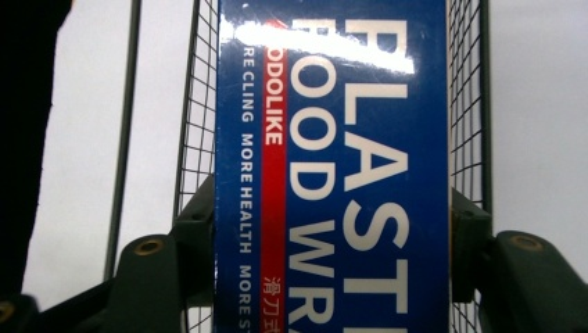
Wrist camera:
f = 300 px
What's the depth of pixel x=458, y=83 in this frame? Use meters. Depth: 0.195 meters.
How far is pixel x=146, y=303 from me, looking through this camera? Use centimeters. Close to 5.1 centimeters.
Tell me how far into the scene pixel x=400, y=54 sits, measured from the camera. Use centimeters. Somewhere near 6.2 centimeters.
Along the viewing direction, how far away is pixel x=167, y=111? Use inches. It's 10.4 inches away.
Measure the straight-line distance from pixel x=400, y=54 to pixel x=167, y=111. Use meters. Straight line: 0.243 meters.
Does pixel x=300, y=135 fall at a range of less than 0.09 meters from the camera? yes
